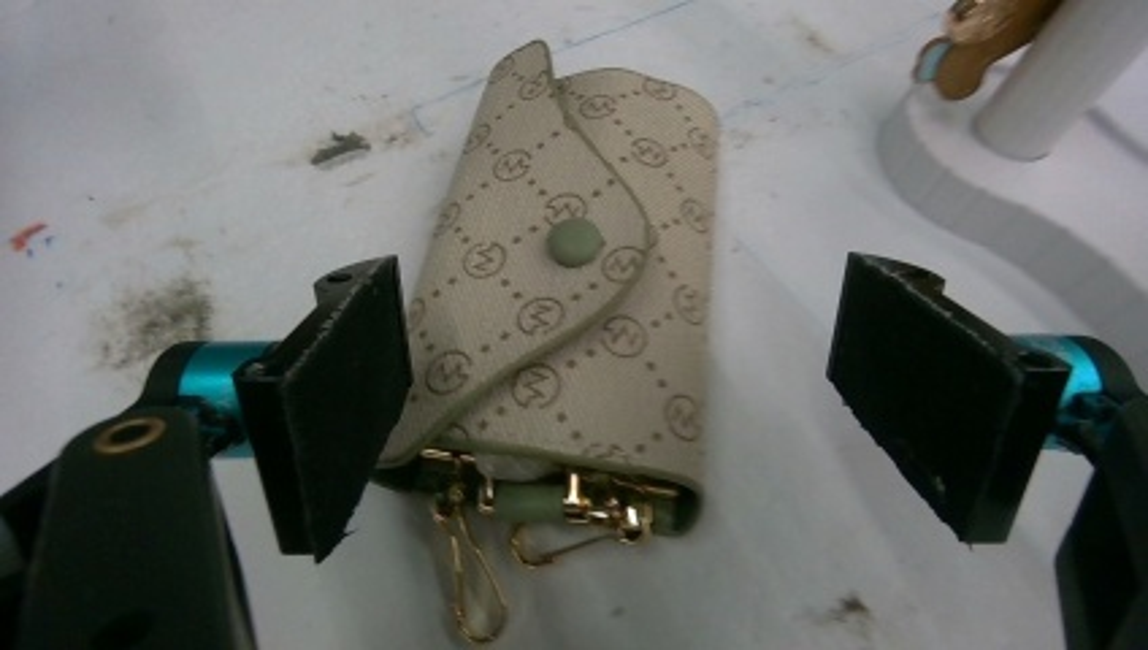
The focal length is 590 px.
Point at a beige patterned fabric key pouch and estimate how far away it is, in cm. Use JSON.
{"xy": [548, 434], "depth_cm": 9.8}
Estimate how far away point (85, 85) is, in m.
0.18
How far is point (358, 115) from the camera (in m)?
0.17
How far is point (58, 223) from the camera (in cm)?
15.3
